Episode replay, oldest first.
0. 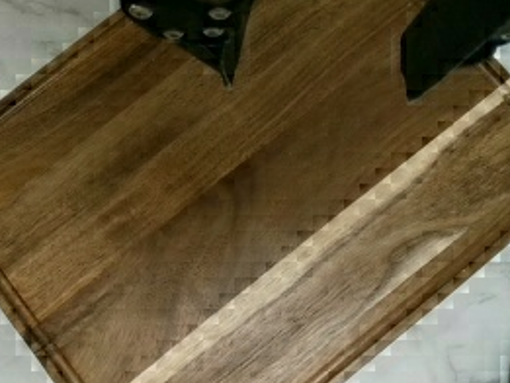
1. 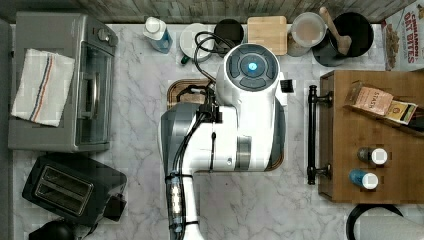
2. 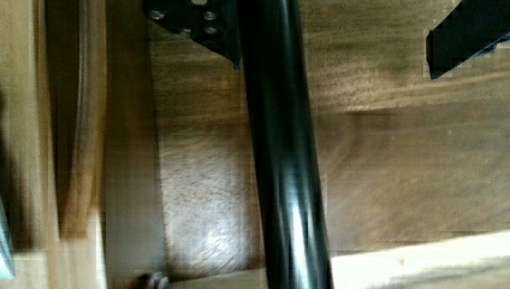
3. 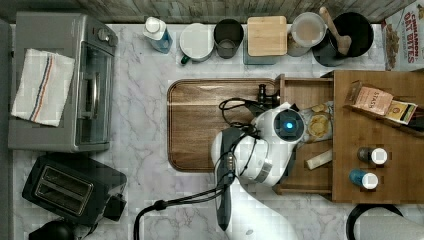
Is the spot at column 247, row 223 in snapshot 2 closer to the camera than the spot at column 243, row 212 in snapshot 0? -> yes
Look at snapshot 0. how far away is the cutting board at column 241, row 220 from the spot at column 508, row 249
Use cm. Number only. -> 19.3
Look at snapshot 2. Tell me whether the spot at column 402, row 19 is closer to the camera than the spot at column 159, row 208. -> no
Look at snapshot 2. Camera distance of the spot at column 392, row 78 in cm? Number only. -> 20.2
